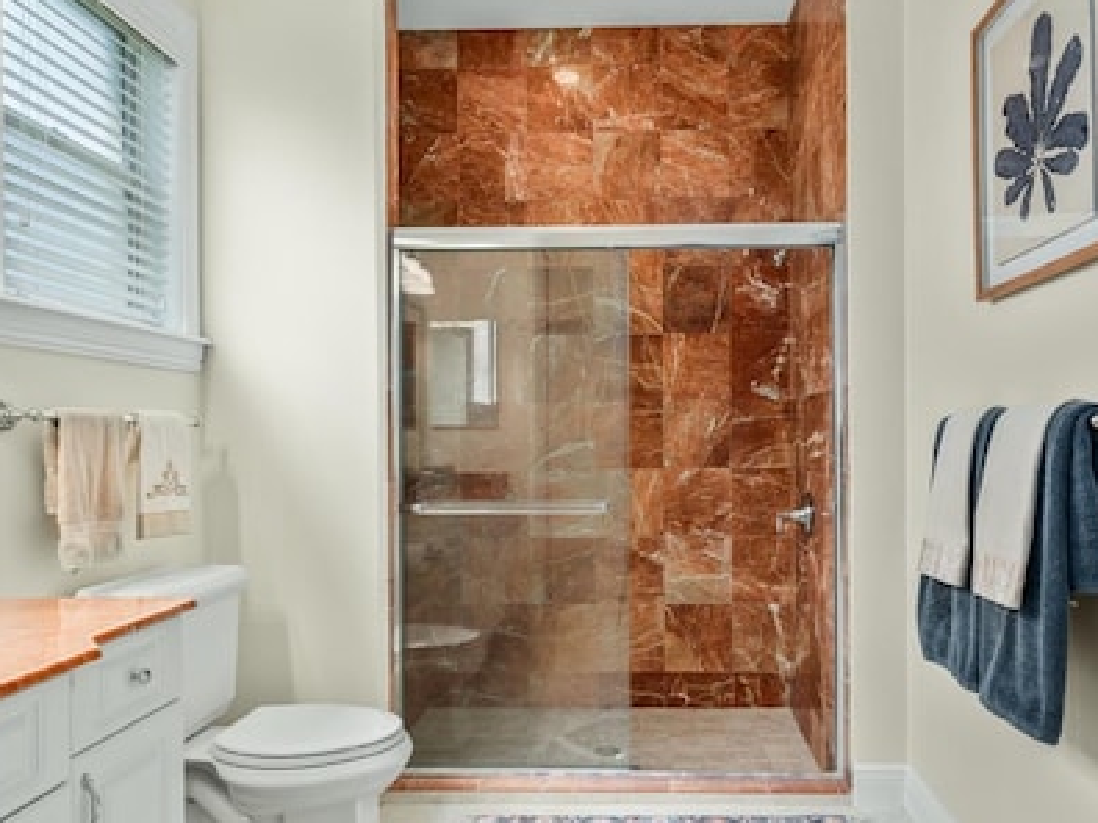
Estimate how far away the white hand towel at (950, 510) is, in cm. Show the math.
Edges: (962, 410), (943, 583)
True span ≈ 34.9 cm
Apparent span = √((962 − 943)² + (583 − 410)²) = 174 px
Focal length ≈ 920 px
Depth = focal length × true span ÷ apparent span = 920 × 34.9 ÷ 174 = 184.5 cm
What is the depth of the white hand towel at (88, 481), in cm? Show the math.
Edges: (87, 410), (82, 570)
True span ≈ 35.1 cm
Apparent span = √((87 − 82)² + (570 − 410)²) = 160 px
Depth = focal length × true span ÷ apparent span = 920 × 35.1 ÷ 160 = 201.8 cm
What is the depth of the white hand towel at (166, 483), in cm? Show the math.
Edges: (166, 412), (167, 536)
True span ≈ 30.8 cm
Apparent span = √((167 − 166)² + (536 − 412)²) = 124 px
Depth = focal length × true span ÷ apparent span = 920 × 30.8 ÷ 124 = 228.5 cm
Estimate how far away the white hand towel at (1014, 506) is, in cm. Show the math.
Edges: (1026, 404), (989, 602)
True span ≈ 34.8 cm
Apparent span = √((1026 − 989)² + (602 − 404)²) = 201 px
Depth = focal length × true span ÷ apparent span = 920 × 34.8 ÷ 201 = 159.3 cm
